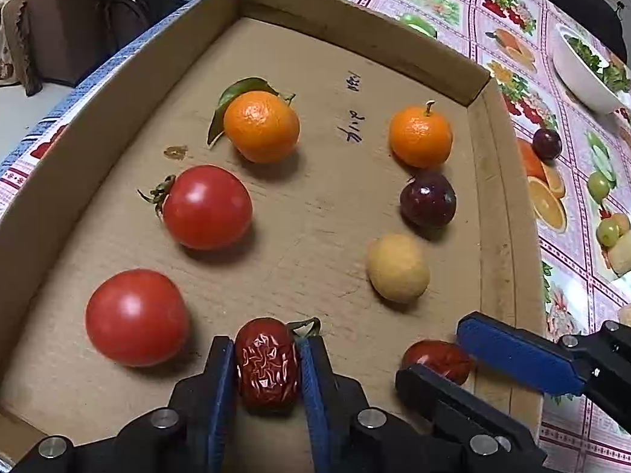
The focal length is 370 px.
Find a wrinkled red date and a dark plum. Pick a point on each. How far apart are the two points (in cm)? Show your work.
Wrinkled red date: at (267, 366), depth ≈ 11.3 cm
Dark plum: at (429, 199), depth ≈ 15.8 cm
Offset across the image ≈ 9.5 cm
Depth offset = 15.8 - 11.3 = 4.5 cm
Straight-line distance = √(offset across the image² + depth offset²) = √(9.5² + 4.5²) = 10.5 cm
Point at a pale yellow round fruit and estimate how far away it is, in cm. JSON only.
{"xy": [397, 268], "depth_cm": 13.6}
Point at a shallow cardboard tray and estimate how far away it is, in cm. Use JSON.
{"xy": [55, 217], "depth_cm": 13.2}
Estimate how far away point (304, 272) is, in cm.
15.2
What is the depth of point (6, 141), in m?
1.105
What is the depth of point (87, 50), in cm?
114.9
